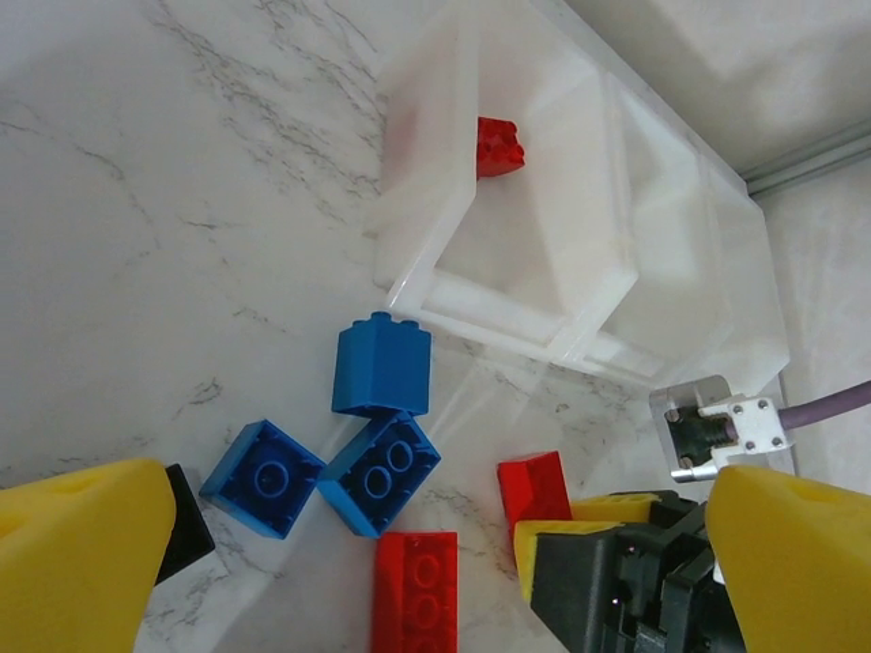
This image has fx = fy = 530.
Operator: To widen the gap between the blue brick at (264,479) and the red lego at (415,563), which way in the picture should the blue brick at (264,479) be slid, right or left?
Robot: left
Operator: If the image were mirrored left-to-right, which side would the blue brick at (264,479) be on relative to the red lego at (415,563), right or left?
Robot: right
